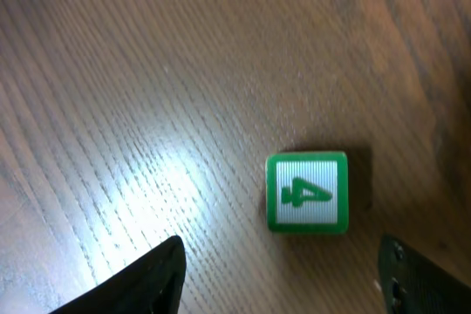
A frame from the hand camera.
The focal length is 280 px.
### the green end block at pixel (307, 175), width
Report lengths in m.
0.030 meters.

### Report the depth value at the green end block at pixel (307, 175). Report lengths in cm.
10.3 centimeters.

